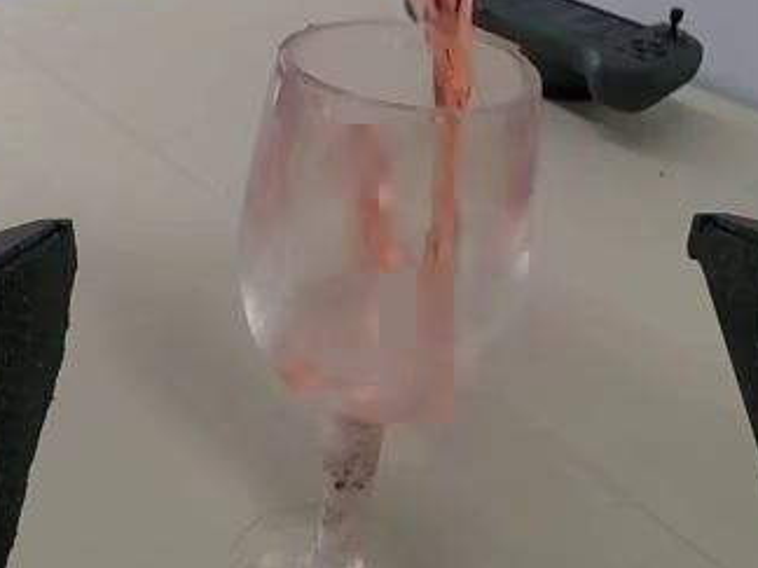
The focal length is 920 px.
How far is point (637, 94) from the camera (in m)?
0.56
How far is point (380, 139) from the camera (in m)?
0.20
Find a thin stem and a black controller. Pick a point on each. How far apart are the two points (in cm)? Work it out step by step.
Thin stem: pixel (354, 442), depth ≈ 25.0 cm
Black controller: pixel (593, 54), depth ≈ 57.6 cm
Gap in the image plane ≈ 22.2 cm
Depth gap = 57.6 - 25.0 = 32.6 cm
Distance = sqrt(gap in the image plane^2 + depth gap^2) = sqrt(22.2^2 + 32.6^2) = 39.4 cm
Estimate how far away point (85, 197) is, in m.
0.47
